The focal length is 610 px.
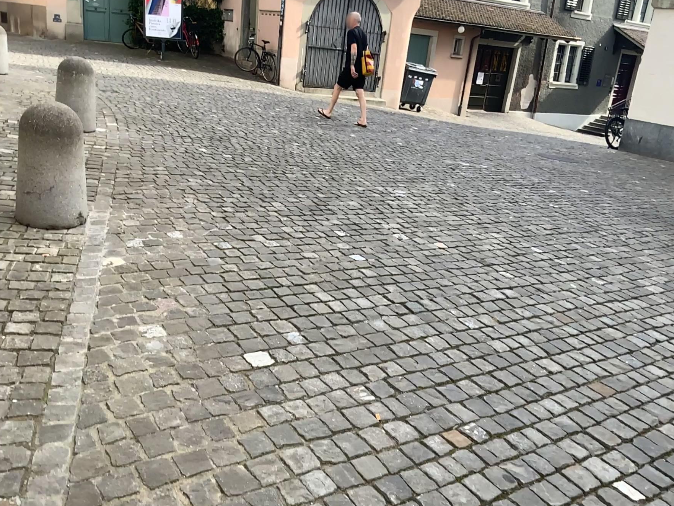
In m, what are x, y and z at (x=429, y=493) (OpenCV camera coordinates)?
(0.29, 0.75, 1.93)

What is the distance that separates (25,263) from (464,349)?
2.19 m

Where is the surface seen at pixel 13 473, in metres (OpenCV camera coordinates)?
(-0.92, 0.62, 1.71)

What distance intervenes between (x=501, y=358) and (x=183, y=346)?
4.85ft

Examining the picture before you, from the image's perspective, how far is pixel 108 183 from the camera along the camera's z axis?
4.56 metres

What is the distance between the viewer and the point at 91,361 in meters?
2.29

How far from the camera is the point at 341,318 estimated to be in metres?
3.02

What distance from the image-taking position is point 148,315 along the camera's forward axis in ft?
8.81

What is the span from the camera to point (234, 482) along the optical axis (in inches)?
71.3

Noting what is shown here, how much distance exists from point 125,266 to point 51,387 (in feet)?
3.72

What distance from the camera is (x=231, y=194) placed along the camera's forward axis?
4752 millimetres

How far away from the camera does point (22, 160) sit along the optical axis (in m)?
3.37

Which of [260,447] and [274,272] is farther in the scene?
[274,272]

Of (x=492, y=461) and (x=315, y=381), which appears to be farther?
(x=315, y=381)

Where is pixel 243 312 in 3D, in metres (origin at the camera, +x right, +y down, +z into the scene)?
(-0.44, 0.28, 2.88)

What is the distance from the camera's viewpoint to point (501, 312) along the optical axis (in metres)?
3.45

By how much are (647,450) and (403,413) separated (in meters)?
0.97

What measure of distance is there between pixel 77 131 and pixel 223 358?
1.81 m

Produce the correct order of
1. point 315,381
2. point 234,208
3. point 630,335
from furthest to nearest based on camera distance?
point 234,208 → point 630,335 → point 315,381

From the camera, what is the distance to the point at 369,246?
13.6 feet

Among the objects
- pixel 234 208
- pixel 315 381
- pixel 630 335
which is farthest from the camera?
pixel 234 208

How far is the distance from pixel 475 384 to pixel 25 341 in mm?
1840
